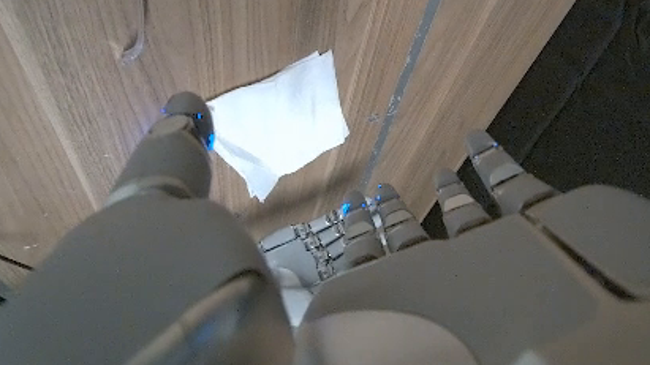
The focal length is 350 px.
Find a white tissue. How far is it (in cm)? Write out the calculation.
Position in the image: (277, 116)
Edges: (222, 156), (338, 104)
Size in pixels = √((338 - 222)² + (156 - 104)²) = 127 px
True size ≈ 14.7 cm
Depth = focal length · true size / size in pixels = 350 · 14.7 / 127 = 40.5 cm
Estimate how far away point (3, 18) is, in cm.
23.0
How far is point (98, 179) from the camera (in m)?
0.358
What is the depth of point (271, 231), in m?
0.605
